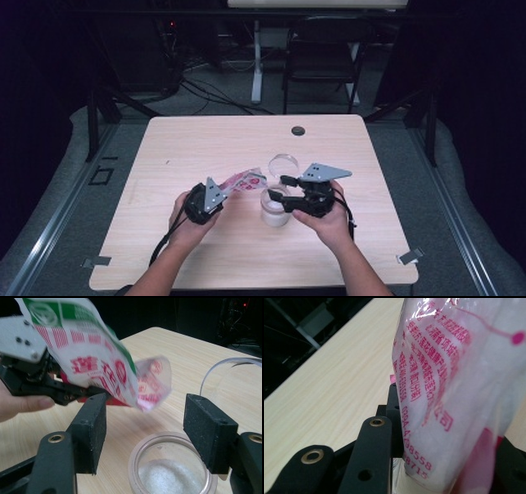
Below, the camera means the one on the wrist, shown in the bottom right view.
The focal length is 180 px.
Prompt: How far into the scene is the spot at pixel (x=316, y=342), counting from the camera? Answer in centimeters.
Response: 154.3

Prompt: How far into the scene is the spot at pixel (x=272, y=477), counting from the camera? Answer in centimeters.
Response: 26.2

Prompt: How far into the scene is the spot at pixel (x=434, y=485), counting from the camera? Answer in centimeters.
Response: 6.5

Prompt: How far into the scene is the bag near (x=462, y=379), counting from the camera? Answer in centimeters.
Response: 5.9

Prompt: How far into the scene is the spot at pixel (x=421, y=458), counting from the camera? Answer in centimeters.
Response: 6.8

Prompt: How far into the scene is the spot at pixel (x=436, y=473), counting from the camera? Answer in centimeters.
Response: 6.4

